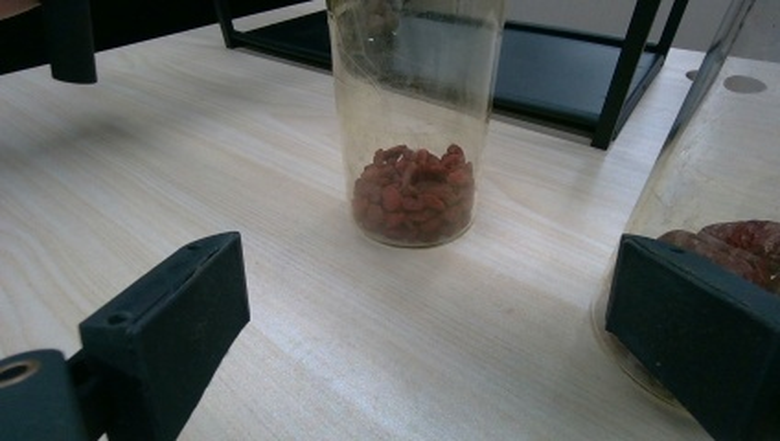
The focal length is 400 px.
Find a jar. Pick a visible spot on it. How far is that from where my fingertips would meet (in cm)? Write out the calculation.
Where the fingertips would meet: at (421, 244), depth ≈ 11.2 cm
Jar: at (414, 48), depth ≈ 13.4 cm
Forward = object depth - fingertip depth = 13.4 - 11.2 = 2.2 cm
Right of the fingertips ≈ 0.0 cm
Down from the fingertips ≈ -6.4 cm
Distance = sqrt(forward^2 + right^2 + down^2) = sqrt(2.2^2 + 0.0^2 + (-6.4)^2) = 6.8 cm
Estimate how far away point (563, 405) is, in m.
0.128
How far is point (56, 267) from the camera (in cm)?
18.0
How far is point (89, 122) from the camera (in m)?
0.298
